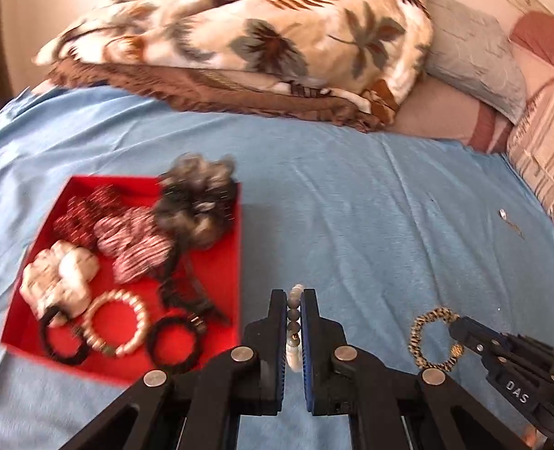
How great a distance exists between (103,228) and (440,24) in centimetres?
73.7

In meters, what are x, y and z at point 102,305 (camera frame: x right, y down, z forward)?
(-0.173, 0.079, 0.233)

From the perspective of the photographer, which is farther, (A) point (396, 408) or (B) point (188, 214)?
(B) point (188, 214)

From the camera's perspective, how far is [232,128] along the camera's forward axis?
0.477 metres

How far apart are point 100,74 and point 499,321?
0.886 metres

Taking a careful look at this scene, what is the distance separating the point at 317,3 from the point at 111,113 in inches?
17.28

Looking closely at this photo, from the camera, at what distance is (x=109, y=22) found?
420 mm

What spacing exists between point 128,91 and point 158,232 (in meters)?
0.395

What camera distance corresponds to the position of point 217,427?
0.054 meters

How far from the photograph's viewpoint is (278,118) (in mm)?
525

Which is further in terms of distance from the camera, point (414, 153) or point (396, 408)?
point (414, 153)

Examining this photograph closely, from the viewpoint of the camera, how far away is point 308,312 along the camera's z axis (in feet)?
0.353

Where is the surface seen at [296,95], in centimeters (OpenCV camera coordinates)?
(3.5, -24.8, 50.0)

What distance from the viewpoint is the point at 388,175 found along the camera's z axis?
0.447 metres

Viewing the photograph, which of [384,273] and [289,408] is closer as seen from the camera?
[289,408]

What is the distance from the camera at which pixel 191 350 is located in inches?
8.87

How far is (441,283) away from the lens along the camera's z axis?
1.042 ft

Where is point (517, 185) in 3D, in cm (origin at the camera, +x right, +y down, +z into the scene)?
(62.7, -10.4, 53.1)

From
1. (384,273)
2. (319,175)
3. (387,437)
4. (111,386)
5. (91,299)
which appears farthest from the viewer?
(319,175)

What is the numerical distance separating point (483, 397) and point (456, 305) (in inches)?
5.09

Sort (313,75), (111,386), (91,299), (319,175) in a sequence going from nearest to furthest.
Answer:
1. (111,386)
2. (91,299)
3. (319,175)
4. (313,75)

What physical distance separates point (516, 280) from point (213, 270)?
0.456 m

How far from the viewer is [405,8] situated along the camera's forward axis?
388mm
